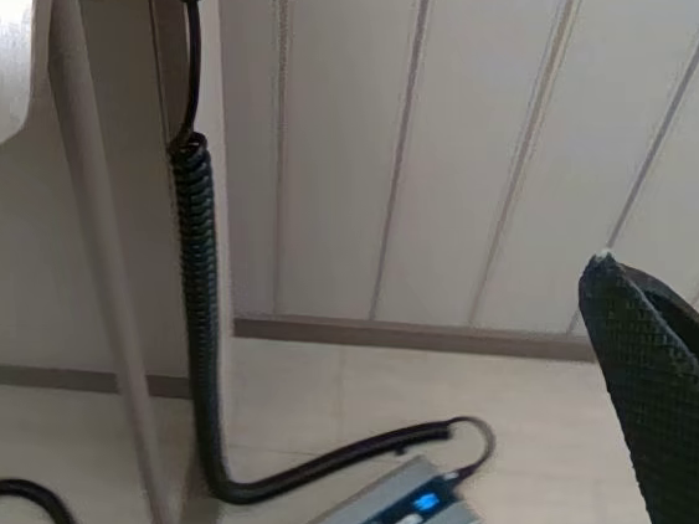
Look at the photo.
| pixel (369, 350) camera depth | 110 centimeters |
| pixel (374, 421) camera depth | 103 centimeters |
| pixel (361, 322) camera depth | 107 centimeters |
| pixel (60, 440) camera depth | 99 centimeters |
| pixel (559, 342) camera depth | 108 centimeters |
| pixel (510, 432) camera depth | 102 centimeters |
